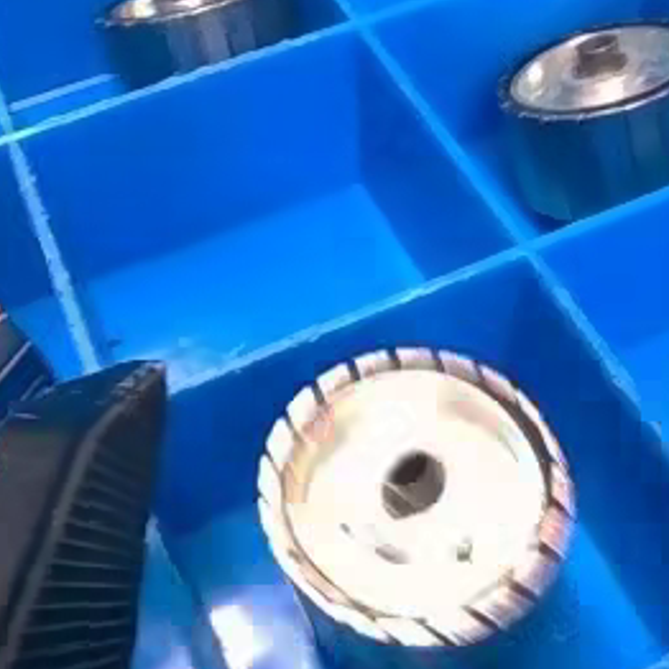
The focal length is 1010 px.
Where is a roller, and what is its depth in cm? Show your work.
Position in the image: (414, 494)
Edges: (289, 578), (558, 443)
Apparent size = sqrt((558 - 289)^2 + (578 - 443)^2) = 301 px
True size ≈ 3.6 cm
Depth = focal length * true size / apparent size = 1010 * 3.6 / 301 = 12.1 cm
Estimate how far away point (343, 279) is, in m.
0.17
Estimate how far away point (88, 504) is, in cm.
7.5
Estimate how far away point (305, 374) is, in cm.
13.5
